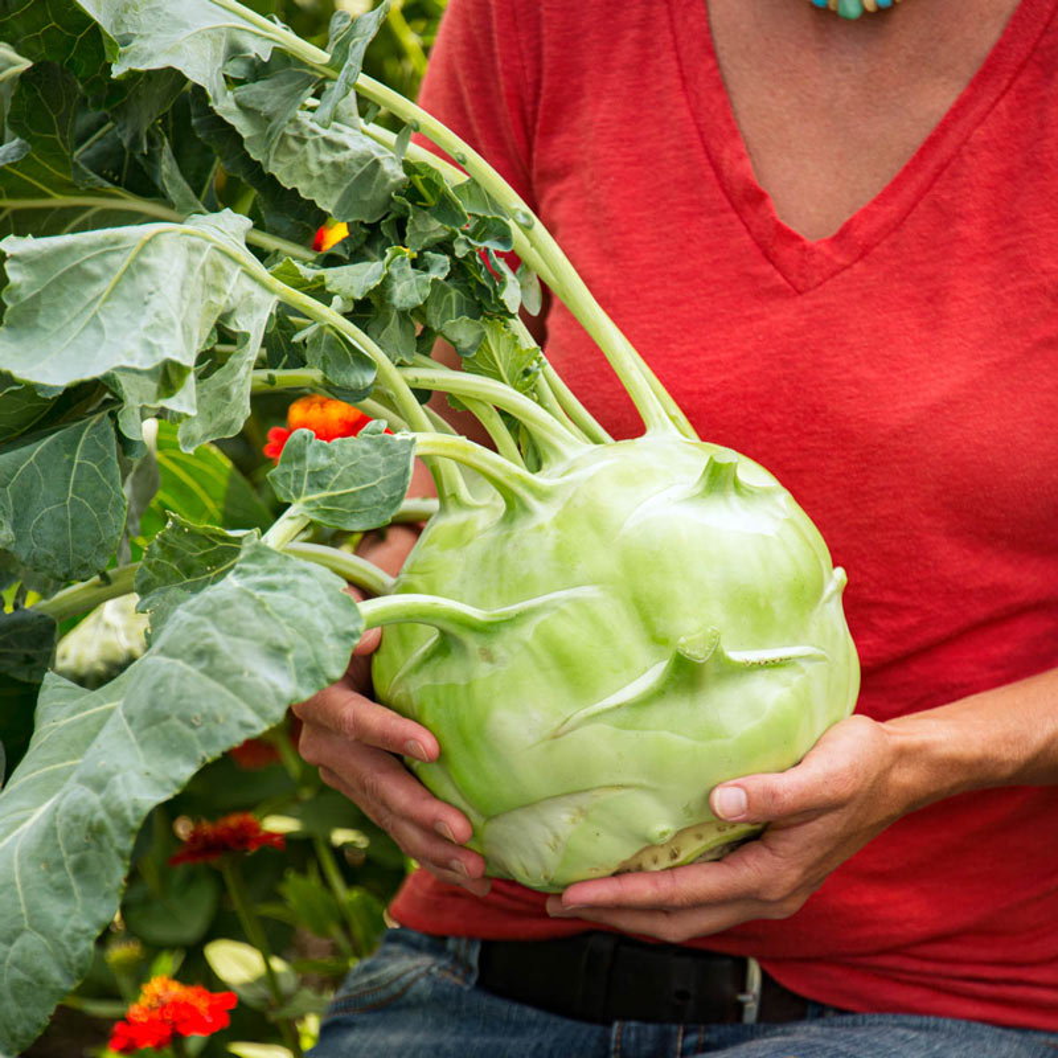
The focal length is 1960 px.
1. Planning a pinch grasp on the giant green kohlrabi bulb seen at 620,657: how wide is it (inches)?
Probably around 8.3 inches.
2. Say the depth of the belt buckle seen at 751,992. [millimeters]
About 1102 millimeters.
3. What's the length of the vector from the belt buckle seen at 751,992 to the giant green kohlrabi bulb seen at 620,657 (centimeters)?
Estimated: 31.4 centimeters.
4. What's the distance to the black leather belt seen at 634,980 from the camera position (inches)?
Close to 43.9 inches.
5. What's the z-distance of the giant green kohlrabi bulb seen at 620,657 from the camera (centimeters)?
Somewhere near 87.6 centimeters.
